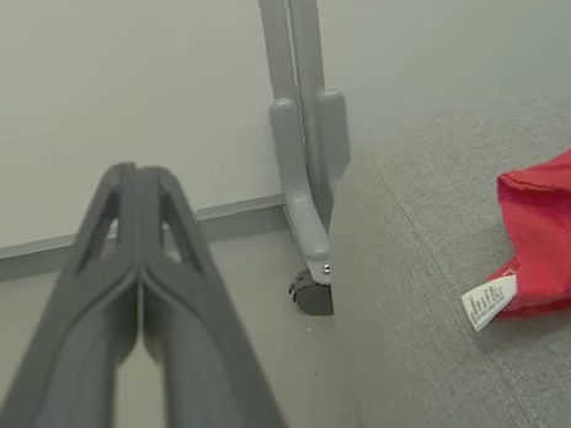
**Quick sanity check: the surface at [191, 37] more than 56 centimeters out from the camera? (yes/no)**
Yes

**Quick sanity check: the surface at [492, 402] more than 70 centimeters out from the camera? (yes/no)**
No

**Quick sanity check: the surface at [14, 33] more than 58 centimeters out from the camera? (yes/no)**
Yes

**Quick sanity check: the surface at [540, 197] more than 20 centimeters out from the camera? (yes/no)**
Yes

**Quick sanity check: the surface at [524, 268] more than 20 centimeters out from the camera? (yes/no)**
Yes

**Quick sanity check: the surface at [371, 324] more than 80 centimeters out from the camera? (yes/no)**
No

